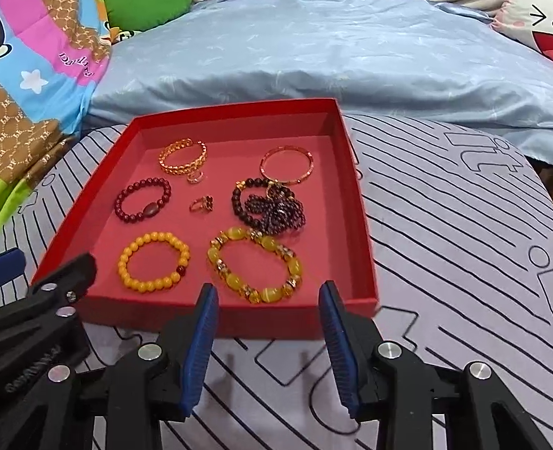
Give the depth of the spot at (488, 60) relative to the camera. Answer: 474 mm.
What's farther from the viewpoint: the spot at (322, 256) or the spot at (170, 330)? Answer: The spot at (322, 256).
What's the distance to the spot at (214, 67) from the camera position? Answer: 460 mm.
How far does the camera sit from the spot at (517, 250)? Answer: 216 mm.
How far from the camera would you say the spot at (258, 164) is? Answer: 324 mm.
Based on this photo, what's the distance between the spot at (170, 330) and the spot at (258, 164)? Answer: 253 mm.
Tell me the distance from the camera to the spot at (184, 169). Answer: 324 mm.
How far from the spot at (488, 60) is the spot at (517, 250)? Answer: 501 mm.
